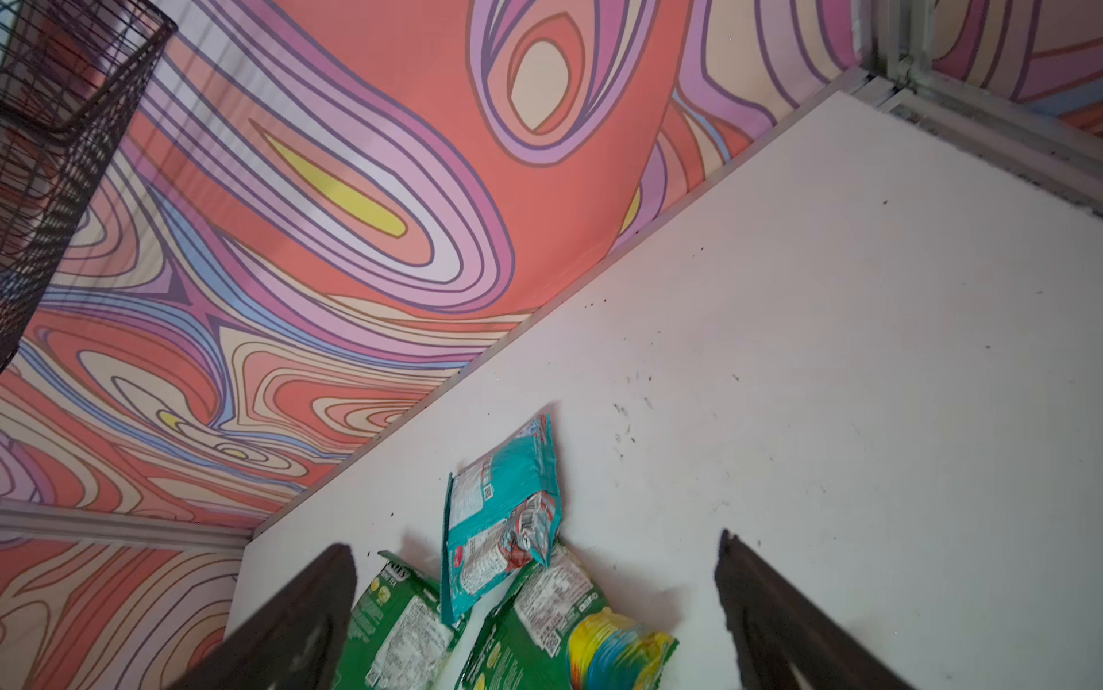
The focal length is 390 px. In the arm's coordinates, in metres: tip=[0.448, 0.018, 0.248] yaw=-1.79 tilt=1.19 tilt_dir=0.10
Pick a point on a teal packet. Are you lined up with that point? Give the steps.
Teal packet: pixel (501, 520)
Spot straight below the gripper: (753, 604)
Gap right in the picture: about -0.187 m
Gap up in the picture: about 0.068 m
Picture right, in the arm's axes = (cos(yaw), sin(yaw)) = (cos(-1.79), sin(-1.79)) = (-0.217, -0.976)
Picture up, in the arm's axes = (-sin(yaw), cos(yaw)) = (0.976, -0.217)
Move = gap right * picture right + gap up * picture up = -0.187 * (-0.217, -0.976) + 0.068 * (0.976, -0.217) = (0.107, 0.168) m
New position = tip + move = (0.448, 0.018) + (0.107, 0.168) = (0.555, 0.186) m
Length of the move = sqrt(0.107^2 + 0.168^2) = 0.199 m
Lined up (within 0.02 m)? 0.199 >= 0.02, so no
